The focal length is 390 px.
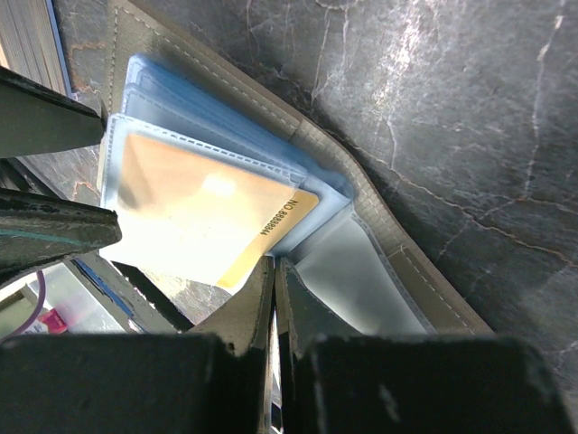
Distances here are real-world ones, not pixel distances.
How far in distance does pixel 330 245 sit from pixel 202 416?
95 mm

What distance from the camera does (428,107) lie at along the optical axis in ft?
0.287

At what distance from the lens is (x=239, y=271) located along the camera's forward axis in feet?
0.501

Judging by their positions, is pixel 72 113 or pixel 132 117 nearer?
pixel 132 117

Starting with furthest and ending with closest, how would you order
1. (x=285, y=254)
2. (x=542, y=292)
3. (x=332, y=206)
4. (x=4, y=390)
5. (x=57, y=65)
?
(x=57, y=65) → (x=285, y=254) → (x=332, y=206) → (x=542, y=292) → (x=4, y=390)

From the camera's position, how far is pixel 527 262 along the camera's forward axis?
0.298 feet

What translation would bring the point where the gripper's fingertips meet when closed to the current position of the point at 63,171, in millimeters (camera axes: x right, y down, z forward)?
(-163, -52, 135)

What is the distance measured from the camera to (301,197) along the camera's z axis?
0.365 ft

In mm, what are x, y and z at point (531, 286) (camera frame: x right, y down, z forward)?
(57, 16, 93)

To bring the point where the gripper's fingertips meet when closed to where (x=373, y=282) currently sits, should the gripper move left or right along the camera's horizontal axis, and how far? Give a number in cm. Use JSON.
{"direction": "right", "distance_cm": 3.0}

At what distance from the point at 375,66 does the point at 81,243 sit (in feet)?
0.311

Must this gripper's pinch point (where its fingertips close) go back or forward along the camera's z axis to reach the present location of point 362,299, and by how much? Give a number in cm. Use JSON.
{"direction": "back", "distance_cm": 2.6}

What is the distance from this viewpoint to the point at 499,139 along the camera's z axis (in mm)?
81

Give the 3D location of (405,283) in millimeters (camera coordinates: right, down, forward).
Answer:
(33, 19, 111)

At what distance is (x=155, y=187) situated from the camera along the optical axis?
0.370 ft

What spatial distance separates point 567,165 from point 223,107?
0.266ft

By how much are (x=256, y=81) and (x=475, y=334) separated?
0.307 ft

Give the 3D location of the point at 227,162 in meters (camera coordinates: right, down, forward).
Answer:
(-0.017, -0.015, 0.104)

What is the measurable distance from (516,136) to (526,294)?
0.040 metres

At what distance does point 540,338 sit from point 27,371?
0.110 m

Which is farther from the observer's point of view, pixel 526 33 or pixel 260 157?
pixel 260 157

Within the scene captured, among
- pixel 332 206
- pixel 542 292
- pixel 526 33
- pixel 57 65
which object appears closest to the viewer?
pixel 526 33

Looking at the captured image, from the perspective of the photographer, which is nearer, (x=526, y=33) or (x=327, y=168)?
(x=526, y=33)

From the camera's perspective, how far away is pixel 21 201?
0.096m

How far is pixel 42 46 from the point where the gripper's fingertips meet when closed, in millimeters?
148

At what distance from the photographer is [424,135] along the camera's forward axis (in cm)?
9.1

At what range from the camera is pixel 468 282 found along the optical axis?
0.341 feet
